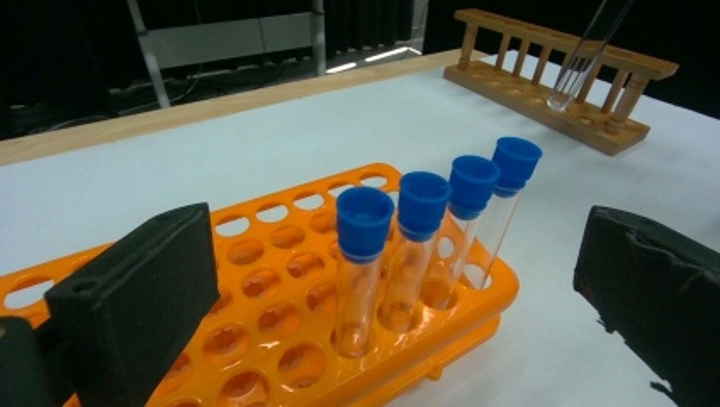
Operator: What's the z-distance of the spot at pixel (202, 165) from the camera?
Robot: 32.7 centimetres
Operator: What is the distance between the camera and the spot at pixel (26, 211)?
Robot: 27.2 centimetres
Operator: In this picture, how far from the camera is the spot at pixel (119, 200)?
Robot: 28.5 centimetres
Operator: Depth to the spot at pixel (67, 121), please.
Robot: 158.5 centimetres
